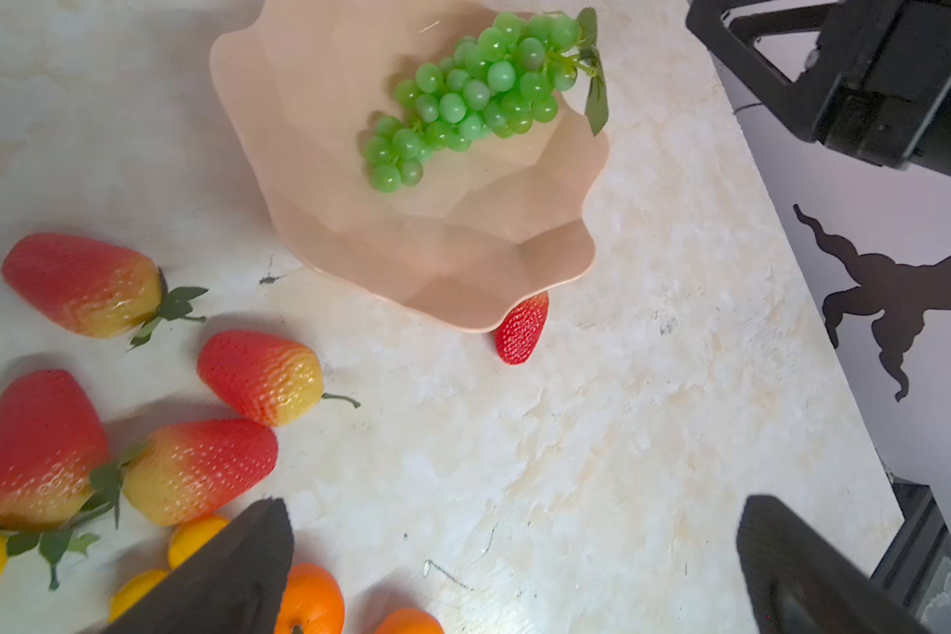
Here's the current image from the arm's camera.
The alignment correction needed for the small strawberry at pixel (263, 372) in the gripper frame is 12 centimetres to the left and 6 centimetres down.
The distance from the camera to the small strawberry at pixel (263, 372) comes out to 23 centimetres.
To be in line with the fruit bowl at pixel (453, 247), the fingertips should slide 4 centimetres to the left.
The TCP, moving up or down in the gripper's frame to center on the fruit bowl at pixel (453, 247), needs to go 5 centimetres down.
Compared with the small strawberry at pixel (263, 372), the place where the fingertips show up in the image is lower.
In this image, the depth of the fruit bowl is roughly 33 centimetres.
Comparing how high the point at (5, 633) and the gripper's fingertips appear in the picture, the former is lower.
